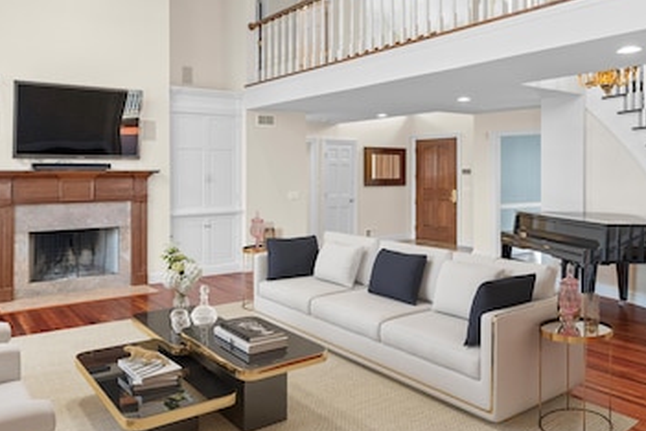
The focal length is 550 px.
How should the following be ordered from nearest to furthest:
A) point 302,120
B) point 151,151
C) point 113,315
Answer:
point 113,315, point 151,151, point 302,120

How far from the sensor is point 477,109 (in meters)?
8.14

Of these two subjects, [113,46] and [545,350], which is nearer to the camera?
[545,350]

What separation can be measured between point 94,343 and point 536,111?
746 cm

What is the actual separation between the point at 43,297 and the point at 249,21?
4.55 m

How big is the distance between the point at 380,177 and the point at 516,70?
6.48 m

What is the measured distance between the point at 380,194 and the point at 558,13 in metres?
7.43

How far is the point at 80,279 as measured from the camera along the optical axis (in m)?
6.43

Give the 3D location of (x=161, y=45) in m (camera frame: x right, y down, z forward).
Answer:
(-2.12, -2.22, 6.77)

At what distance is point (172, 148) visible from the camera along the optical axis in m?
7.13

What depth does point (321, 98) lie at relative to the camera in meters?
6.72

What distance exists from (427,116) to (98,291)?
24.4ft

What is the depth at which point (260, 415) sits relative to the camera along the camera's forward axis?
3.20 metres

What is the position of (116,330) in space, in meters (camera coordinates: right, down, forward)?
(-1.92, 1.05, 4.99)

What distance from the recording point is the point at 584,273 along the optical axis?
5.14m

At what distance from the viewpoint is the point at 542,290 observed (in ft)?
12.3

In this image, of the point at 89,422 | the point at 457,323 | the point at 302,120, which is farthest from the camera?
the point at 302,120

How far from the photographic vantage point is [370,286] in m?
4.59

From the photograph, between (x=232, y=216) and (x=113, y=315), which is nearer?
(x=113, y=315)

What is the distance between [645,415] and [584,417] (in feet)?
1.74

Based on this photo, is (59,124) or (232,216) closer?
(59,124)

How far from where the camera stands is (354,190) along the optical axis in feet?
35.9

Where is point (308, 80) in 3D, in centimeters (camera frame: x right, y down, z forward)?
(-20, -167, 655)
